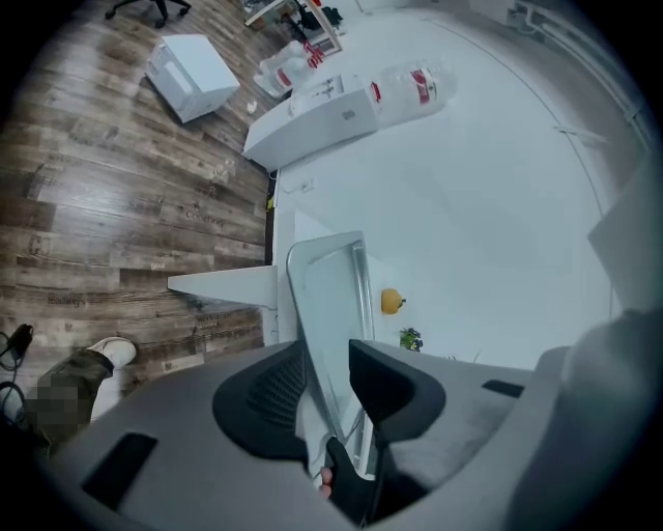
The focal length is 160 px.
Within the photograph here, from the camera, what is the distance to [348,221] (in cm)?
75.0

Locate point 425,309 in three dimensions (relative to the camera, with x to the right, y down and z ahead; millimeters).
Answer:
(388, 181, 570)

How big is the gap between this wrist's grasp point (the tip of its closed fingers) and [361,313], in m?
0.185

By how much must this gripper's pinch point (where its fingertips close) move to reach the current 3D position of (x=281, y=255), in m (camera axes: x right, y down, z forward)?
(-0.051, -0.062, 0.024)

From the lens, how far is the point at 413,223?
0.615 m

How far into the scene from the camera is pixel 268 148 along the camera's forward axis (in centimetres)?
82.3

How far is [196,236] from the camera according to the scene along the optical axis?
621 mm

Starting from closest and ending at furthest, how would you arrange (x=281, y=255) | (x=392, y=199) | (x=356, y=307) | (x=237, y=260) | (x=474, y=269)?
(x=281, y=255)
(x=356, y=307)
(x=474, y=269)
(x=392, y=199)
(x=237, y=260)

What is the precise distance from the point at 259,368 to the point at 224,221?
0.931 m

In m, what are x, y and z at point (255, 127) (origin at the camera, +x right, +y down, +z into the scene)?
(-0.508, -0.941, 0.797)

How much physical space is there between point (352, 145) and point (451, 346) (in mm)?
1123

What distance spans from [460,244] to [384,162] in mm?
529

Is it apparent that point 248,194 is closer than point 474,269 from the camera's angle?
No

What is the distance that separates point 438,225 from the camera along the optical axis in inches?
22.38

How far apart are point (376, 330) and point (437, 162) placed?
2.569 ft

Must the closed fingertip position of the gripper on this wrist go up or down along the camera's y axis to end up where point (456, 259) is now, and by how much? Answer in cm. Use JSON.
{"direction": "up", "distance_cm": 7.5}

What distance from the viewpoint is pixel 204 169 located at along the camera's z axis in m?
0.633

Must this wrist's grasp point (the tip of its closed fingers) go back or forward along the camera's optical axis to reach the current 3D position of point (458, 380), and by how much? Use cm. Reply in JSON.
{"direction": "back", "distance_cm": 6.3}

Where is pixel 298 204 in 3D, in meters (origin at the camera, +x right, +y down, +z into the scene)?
(-0.189, -0.366, 0.902)

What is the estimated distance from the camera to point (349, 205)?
29.68 inches

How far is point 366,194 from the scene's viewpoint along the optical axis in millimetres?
720

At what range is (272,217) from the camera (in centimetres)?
99.6

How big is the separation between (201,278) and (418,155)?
0.961m

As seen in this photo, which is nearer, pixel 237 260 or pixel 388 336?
pixel 388 336

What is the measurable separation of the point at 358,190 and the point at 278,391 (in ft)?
2.693

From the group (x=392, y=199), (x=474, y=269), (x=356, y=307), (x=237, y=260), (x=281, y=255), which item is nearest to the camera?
(x=281, y=255)

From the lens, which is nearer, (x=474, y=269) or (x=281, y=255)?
(x=281, y=255)
